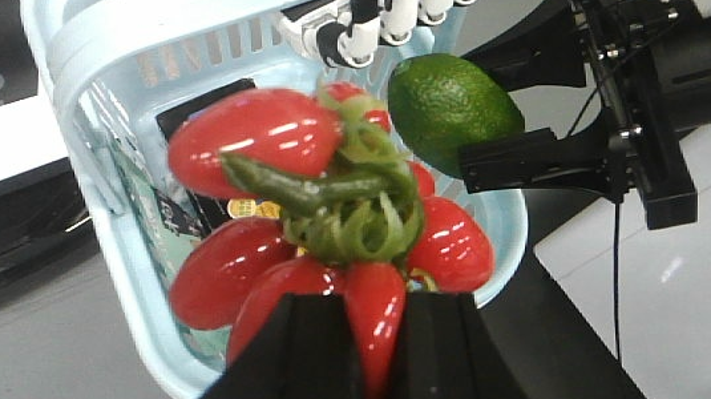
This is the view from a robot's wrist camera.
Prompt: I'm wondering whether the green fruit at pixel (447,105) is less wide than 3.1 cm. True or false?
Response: False

